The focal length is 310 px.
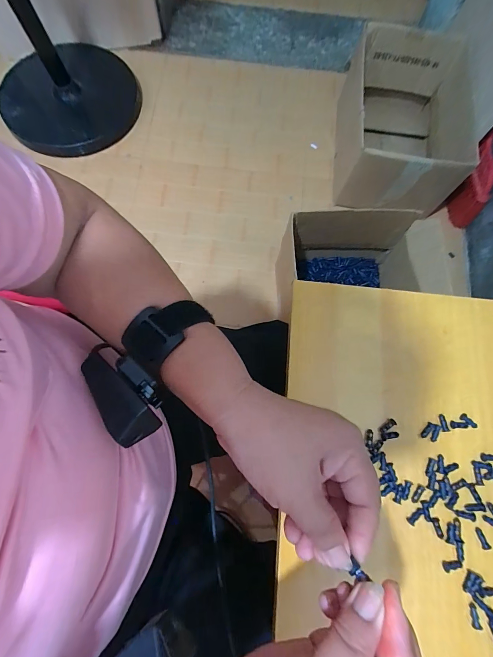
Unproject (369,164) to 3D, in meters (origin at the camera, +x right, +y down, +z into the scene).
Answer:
(0.306, -0.408, 0.780)

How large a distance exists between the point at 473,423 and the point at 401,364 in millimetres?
87

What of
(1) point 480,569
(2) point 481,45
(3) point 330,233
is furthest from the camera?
(2) point 481,45

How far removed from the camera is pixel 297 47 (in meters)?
1.069

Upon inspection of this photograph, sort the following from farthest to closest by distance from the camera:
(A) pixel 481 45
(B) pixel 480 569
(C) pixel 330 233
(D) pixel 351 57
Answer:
(D) pixel 351 57
(A) pixel 481 45
(C) pixel 330 233
(B) pixel 480 569

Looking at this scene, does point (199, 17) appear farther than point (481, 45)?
Yes

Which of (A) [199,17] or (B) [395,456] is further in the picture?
(A) [199,17]

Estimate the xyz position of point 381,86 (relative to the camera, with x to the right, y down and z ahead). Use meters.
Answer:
(0.391, -0.704, 0.914)

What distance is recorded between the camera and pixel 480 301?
34.2 cm

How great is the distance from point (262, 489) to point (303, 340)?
0.558ft

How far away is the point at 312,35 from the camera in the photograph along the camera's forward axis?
106.2cm

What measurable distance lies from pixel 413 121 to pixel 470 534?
45.76 inches

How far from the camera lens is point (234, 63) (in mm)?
1062

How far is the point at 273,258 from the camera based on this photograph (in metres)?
0.875

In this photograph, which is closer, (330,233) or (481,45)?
(330,233)

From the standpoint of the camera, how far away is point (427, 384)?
1.027 ft

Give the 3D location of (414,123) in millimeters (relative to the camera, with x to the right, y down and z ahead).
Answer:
(539, -656, 1008)

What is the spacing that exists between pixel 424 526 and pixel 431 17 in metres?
1.464

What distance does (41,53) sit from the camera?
0.880m

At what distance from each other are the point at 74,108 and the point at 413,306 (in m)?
1.221

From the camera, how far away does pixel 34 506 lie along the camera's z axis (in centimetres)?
17.8

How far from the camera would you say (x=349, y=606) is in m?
0.172

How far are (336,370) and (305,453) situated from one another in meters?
0.153
